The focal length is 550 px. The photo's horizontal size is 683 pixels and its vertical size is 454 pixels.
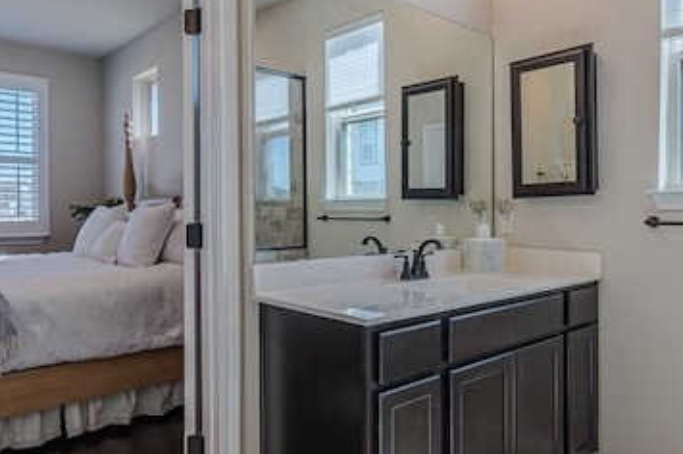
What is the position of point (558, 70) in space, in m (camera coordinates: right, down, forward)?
(1.05, -0.75, 2.60)

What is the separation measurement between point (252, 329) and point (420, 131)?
4.21 feet

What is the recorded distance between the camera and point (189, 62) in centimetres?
204

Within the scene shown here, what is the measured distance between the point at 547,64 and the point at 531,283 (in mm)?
1117

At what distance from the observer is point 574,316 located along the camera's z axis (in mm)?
2381

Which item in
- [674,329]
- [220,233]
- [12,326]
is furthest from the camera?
[12,326]

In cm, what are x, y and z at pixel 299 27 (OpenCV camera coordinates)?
(-16, -79, 218)

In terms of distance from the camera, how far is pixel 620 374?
8.11ft

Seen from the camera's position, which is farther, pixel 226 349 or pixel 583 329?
pixel 583 329

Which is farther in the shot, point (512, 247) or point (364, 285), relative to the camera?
point (512, 247)

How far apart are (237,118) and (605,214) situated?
5.57 ft

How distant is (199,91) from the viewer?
6.61 ft

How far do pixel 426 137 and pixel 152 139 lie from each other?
3.17 metres

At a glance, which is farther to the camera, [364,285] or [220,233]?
[364,285]

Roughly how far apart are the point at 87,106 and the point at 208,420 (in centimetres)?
488

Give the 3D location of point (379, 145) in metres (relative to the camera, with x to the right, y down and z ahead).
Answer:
(0.18, -0.38, 2.55)

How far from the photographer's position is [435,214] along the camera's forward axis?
2.72m

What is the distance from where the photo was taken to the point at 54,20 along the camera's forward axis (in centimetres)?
481

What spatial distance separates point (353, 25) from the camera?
93.7 inches

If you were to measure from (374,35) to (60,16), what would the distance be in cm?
347

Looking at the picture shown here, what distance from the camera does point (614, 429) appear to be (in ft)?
8.16

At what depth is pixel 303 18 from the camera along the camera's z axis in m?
2.18

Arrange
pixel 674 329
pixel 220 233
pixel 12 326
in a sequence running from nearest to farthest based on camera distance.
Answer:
pixel 220 233 → pixel 674 329 → pixel 12 326
